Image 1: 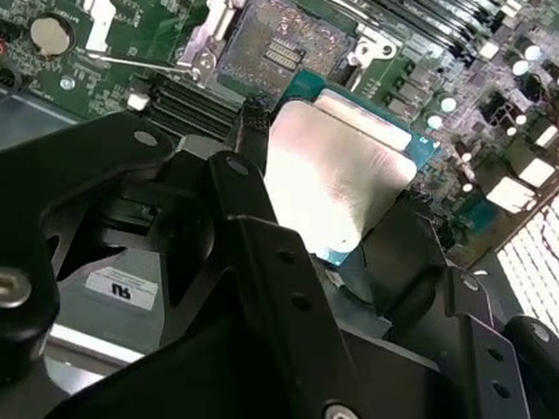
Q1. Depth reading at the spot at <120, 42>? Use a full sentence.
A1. The estimated depth of the spot at <120, 42> from the camera is 10.9 in.

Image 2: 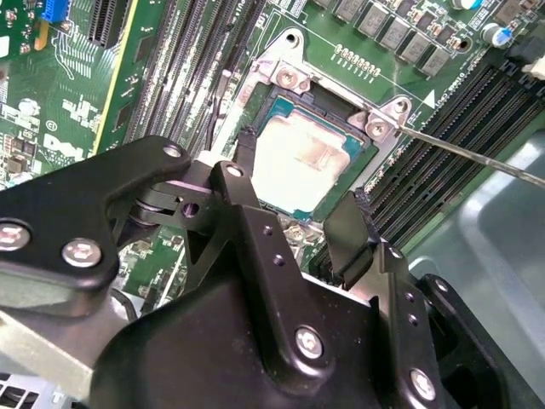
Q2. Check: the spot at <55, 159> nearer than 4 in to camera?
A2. no

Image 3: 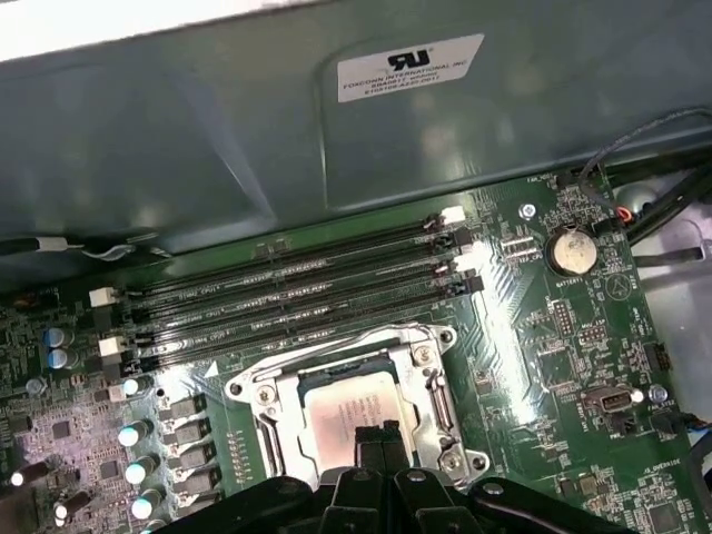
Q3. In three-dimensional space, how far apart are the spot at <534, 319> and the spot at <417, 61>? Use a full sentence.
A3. The distance from the spot at <534, 319> to the spot at <417, 61> is 5.7 in.

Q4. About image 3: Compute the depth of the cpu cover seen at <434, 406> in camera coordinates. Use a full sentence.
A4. Seen from the camera, the cpu cover seen at <434, 406> lies at a depth of 7.3 in.

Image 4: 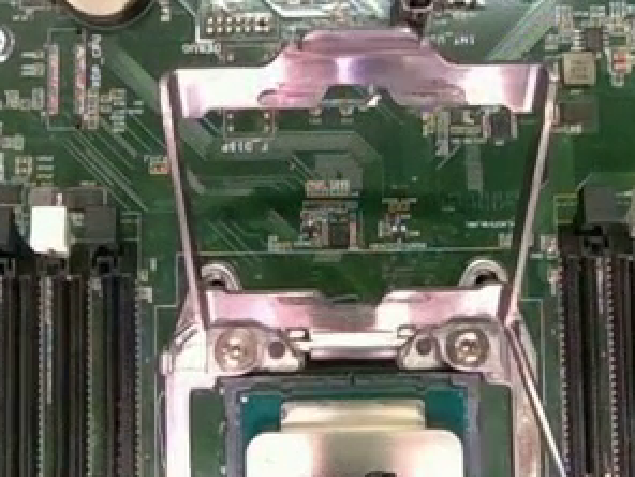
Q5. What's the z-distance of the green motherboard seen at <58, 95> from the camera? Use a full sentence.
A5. In camera coordinates, the green motherboard seen at <58, 95> has a depth of 7.0 in.

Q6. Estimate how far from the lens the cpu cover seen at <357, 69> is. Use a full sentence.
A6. The range from the camera to the cpu cover seen at <357, 69> is 6.9 in.

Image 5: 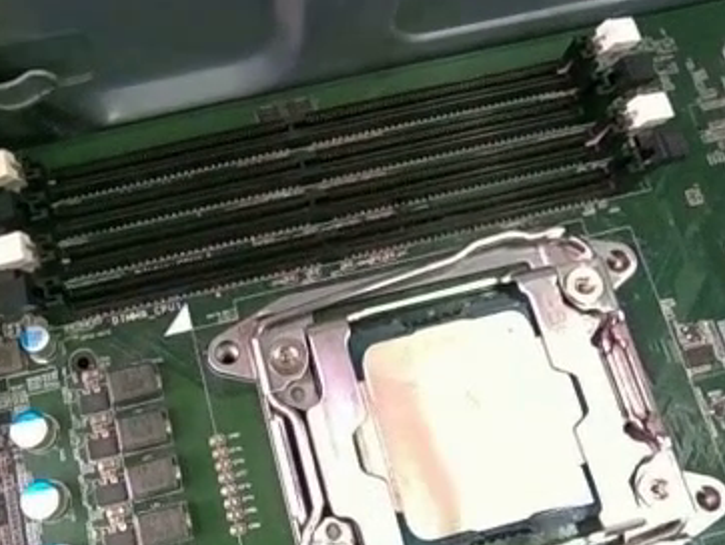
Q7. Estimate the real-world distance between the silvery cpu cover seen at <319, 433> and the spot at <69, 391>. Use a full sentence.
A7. The direct distance between the silvery cpu cover seen at <319, 433> and the spot at <69, 391> works out to 2.2 in.

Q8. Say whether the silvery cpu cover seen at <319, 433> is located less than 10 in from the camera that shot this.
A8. yes

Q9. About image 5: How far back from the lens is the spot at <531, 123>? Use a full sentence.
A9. The spot at <531, 123> appears at a camera distance of 7.9 in.

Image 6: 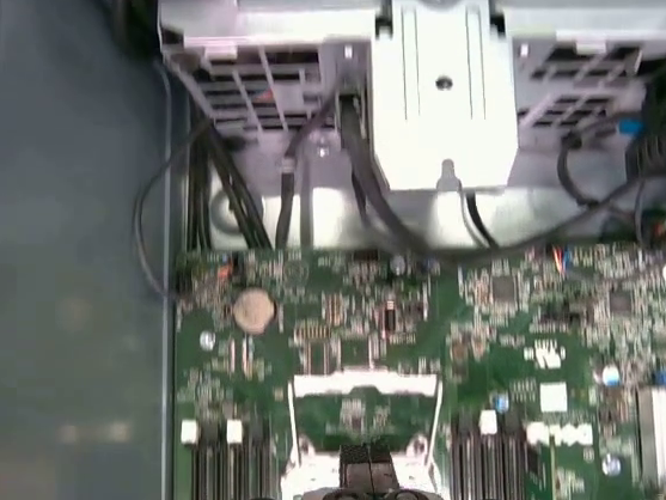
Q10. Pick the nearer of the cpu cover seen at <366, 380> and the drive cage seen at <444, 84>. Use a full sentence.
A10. Out of the cpu cover seen at <366, 380> and the drive cage seen at <444, 84>, closest to the camera is the drive cage.

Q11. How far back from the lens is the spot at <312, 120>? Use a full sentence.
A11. The spot at <312, 120> sits 9.1 in from the camera.

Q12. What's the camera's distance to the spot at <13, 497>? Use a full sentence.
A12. The camera is separated from the spot at <13, 497> by 4.7 in.

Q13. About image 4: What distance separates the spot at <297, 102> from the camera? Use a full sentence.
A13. In camera coordinates, the spot at <297, 102> has a depth of 7.0 in.

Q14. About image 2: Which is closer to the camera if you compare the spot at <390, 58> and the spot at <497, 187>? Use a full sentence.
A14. Weighing the spot at <390, 58> against the spot at <497, 187> for camera distance, the nearer is the spot at <390, 58>.

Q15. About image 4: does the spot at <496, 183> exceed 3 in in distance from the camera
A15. yes

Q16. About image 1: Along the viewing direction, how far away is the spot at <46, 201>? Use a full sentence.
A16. The distance between the lens and the spot at <46, 201> is 3.0 in.

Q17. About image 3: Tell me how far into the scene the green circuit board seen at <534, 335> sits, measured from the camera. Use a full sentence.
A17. The depth at the green circuit board seen at <534, 335> is 7.8 in.

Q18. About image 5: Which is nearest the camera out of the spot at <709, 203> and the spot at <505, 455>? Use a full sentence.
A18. The nearer to the camera, of the spot at <709, 203> and the spot at <505, 455>, is the spot at <505, 455>.

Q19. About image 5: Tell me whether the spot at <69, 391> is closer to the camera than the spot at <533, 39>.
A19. yes

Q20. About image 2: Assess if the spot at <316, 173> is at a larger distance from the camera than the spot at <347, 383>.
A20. yes

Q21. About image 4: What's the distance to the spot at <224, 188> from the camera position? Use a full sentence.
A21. The spot at <224, 188> has a depth from the camera of 7.0 in.

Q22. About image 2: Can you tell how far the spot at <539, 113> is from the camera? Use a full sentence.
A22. The range from the camera to the spot at <539, 113> is 5.7 in.

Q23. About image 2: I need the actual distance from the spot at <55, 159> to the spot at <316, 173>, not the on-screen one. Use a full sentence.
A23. The direct distance between the spot at <55, 159> and the spot at <316, 173> works out to 5.2 in.

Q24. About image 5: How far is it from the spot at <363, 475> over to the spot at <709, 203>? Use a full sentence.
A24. The direct distance between the spot at <363, 475> and the spot at <709, 203> works out to 4.3 in.

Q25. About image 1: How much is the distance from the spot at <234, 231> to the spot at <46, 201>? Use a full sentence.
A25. The vector from the spot at <234, 231> to the spot at <46, 201> has a length of 1.2 in.

